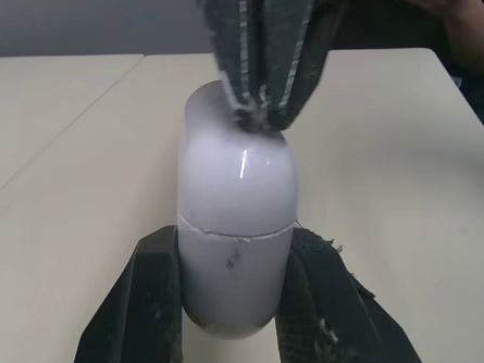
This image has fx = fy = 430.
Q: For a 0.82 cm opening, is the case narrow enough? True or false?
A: False.
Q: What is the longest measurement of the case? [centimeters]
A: 3.8 cm.
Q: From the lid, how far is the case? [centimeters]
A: It comes to 0.9 cm.
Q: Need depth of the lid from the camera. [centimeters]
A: About 6.6 cm.
